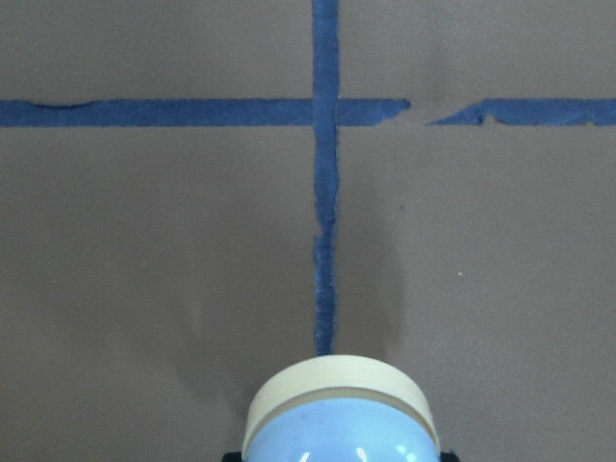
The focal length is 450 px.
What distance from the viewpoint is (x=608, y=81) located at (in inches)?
6.72

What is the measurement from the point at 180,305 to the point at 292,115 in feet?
0.29

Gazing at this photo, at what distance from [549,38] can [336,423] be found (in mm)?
157

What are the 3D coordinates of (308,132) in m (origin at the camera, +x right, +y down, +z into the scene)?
(0.000, -0.039, 0.172)

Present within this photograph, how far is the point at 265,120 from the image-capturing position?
17.1 cm

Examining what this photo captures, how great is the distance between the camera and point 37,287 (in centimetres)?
17.9

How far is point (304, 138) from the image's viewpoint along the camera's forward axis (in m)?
0.17

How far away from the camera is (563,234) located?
0.18 meters

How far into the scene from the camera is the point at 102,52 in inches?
6.56

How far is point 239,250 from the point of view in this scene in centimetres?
17.7

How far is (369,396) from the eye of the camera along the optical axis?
5.00 inches

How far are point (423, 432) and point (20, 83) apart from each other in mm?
186

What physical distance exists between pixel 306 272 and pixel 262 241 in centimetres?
2.2

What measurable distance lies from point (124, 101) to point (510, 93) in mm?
147

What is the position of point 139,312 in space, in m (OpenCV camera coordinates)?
(-0.068, 0.032, 0.181)

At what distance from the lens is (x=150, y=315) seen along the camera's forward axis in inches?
7.12

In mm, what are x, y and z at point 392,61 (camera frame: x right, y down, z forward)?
(32, -65, 169)

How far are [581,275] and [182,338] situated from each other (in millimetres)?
164
